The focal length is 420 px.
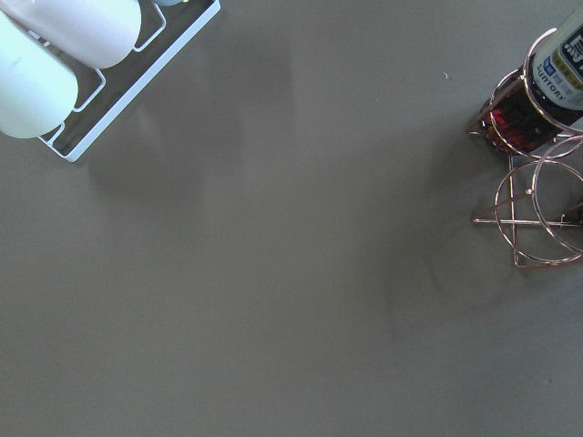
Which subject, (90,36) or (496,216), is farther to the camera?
(496,216)

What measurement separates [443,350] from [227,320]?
0.652 feet

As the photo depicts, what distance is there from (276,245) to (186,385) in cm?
15.1

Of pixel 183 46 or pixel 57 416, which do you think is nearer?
pixel 57 416

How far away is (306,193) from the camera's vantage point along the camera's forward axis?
41.3cm

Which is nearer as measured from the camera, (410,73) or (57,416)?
(57,416)

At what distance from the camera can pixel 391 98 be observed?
0.428 meters

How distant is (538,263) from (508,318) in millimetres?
60

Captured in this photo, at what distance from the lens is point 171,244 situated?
407 millimetres

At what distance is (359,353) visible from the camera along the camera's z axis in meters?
0.384

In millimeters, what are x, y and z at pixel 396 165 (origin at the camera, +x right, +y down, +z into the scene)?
(103, -55, 415)

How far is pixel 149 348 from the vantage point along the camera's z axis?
0.390 metres

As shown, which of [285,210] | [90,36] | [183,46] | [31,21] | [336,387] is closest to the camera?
[31,21]

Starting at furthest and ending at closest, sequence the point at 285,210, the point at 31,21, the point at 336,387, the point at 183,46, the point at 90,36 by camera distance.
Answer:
the point at 183,46
the point at 285,210
the point at 336,387
the point at 90,36
the point at 31,21

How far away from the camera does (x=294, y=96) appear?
0.431 meters

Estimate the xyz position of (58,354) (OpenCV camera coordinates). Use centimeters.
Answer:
(-21.6, 12.4, 39.1)

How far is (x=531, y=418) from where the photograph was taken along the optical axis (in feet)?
1.217

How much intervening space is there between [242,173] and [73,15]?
0.616 ft

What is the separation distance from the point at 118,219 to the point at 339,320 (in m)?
0.232

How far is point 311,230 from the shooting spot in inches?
15.98

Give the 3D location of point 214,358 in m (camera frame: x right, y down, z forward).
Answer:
(-0.071, 0.125, 0.387)

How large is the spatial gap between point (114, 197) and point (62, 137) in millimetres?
81

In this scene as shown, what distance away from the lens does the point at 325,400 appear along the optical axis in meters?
0.378
